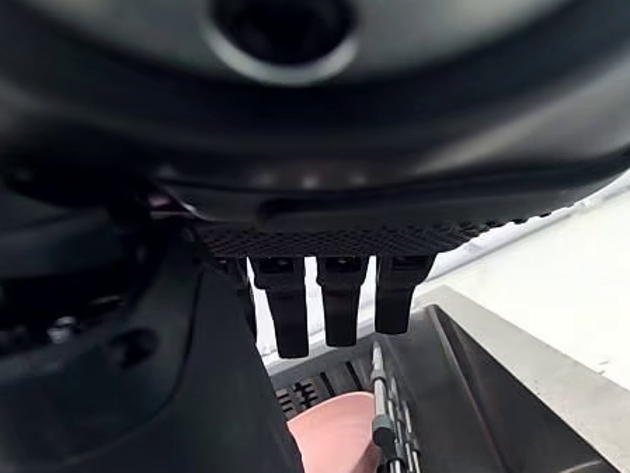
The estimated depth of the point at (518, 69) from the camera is 0.052 meters.
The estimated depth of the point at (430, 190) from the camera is 0.066 meters.
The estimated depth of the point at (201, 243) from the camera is 0.068 meters.
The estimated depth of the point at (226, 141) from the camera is 0.055 meters.
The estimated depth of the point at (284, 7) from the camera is 0.049 meters.
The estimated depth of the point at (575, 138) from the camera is 0.060 meters.
